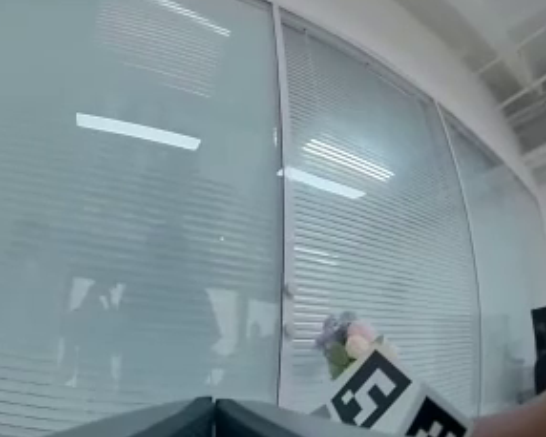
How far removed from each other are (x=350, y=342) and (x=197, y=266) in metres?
0.36

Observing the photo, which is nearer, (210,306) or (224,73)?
(210,306)

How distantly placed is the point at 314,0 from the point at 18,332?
5.994 feet

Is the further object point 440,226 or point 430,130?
point 430,130

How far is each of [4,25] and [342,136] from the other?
3.744 ft

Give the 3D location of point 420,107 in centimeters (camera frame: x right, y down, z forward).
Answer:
(80.8, -60.3, 150.6)

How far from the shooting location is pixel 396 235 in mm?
1010

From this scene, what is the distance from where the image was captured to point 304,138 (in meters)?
0.92

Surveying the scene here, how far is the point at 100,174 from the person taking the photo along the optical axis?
0.57 metres

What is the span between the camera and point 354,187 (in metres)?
0.97

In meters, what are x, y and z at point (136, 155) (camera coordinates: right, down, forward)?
(-0.315, -0.156, 0.625)

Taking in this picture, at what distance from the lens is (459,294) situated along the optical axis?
3.747 feet

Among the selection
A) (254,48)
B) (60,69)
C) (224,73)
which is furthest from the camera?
(254,48)

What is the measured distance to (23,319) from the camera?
397mm

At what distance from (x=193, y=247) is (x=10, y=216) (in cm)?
40.6

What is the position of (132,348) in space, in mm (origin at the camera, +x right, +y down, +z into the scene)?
(-274, 259, 489)

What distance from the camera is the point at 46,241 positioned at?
1.529 feet

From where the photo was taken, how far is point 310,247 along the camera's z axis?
2.581 ft

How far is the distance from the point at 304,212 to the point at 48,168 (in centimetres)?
65.3

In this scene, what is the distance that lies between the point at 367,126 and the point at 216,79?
2.044ft

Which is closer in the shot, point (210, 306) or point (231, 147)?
point (210, 306)

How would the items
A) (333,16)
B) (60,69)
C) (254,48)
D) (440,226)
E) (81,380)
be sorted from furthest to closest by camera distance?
(333,16) > (440,226) > (254,48) > (60,69) > (81,380)

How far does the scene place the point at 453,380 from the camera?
980mm
